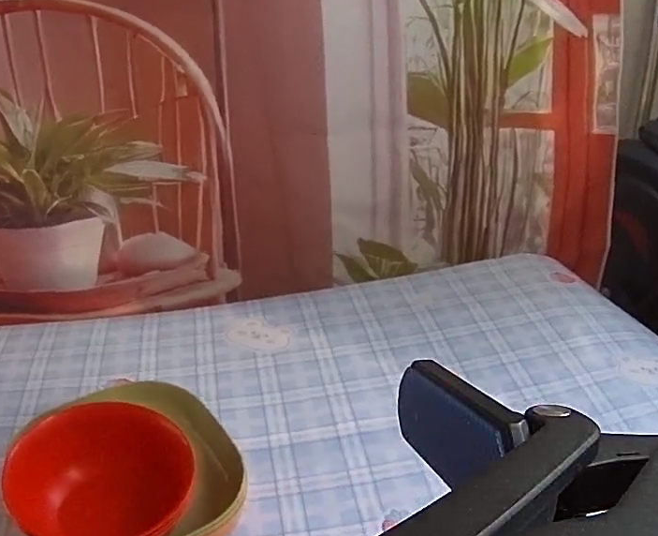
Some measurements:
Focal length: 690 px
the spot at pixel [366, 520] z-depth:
46 centimetres.
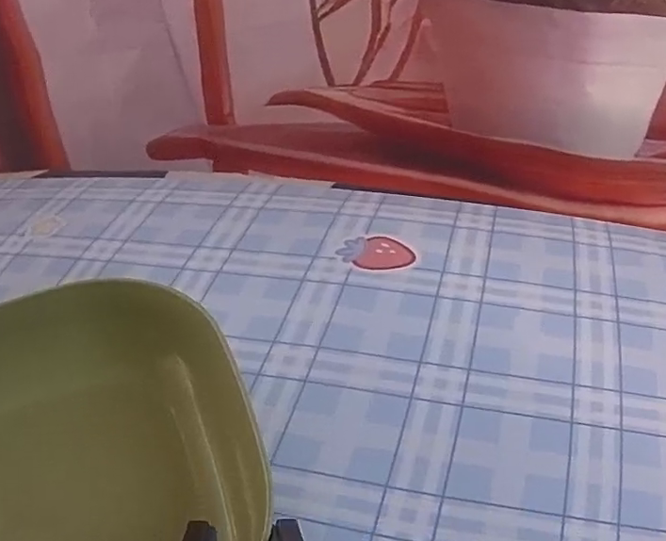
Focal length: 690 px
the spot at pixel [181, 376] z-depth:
19 centimetres.
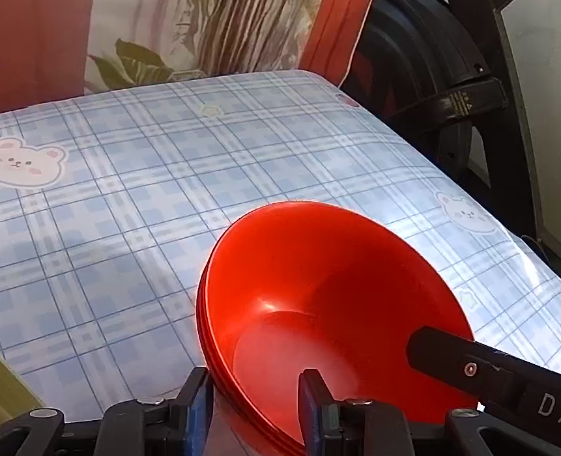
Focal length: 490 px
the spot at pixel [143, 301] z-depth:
25 centimetres.
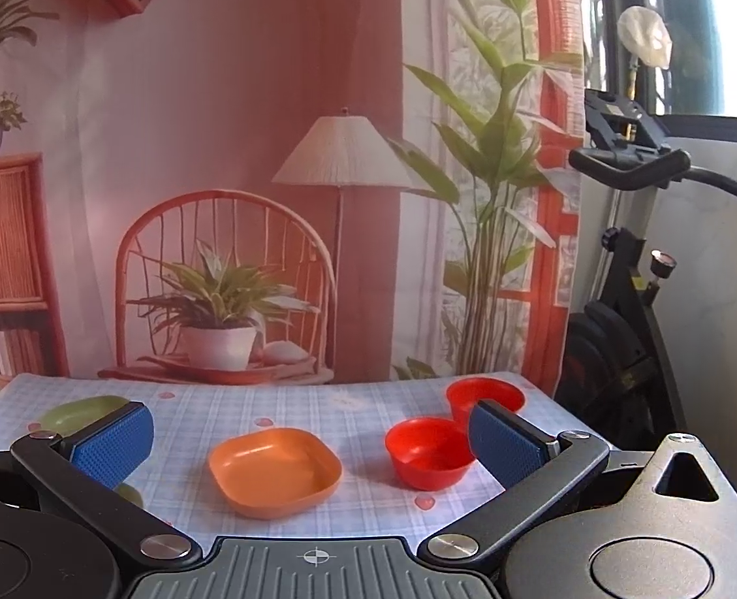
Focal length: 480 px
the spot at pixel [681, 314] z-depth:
109 centimetres.
